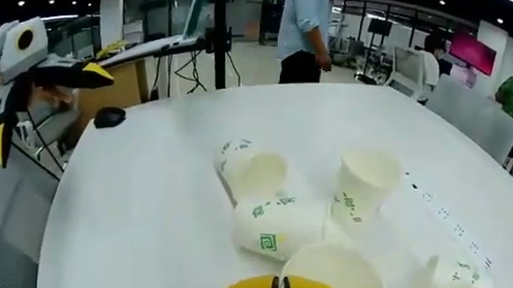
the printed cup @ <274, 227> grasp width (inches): 2.2
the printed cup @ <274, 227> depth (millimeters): 181
